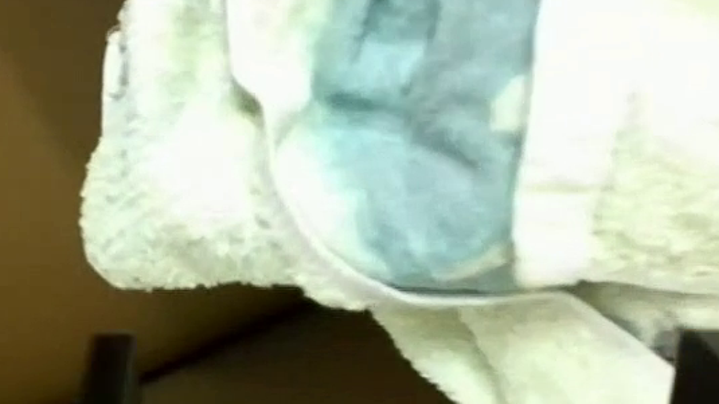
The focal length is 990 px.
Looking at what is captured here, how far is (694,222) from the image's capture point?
230mm

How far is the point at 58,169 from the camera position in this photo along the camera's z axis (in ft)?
1.809

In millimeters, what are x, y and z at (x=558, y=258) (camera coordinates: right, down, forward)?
(43, 13, 226)

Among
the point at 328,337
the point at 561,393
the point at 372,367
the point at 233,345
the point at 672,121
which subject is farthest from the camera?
the point at 233,345

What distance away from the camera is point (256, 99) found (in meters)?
0.242

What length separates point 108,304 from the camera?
0.611 metres

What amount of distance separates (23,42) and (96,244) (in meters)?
0.285

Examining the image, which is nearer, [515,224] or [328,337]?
[515,224]

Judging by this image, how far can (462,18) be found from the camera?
23.4cm

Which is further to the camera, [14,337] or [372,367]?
[14,337]

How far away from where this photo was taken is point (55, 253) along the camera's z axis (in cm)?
58.3

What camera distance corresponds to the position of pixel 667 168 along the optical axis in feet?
0.737

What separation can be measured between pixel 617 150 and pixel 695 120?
0.67 inches

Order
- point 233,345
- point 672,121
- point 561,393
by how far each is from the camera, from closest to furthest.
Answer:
point 672,121 → point 561,393 → point 233,345

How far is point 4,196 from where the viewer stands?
563 mm

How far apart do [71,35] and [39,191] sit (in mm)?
101

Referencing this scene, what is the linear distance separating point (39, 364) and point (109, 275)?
411 mm

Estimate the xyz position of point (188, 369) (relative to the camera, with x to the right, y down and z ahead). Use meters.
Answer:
(-0.121, 0.119, 0.681)

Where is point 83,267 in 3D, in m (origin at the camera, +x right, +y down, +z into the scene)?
(-0.169, 0.040, 0.590)

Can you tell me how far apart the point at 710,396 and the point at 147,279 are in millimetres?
161

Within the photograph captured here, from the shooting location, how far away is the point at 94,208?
26.7cm

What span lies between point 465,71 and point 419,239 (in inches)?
1.55
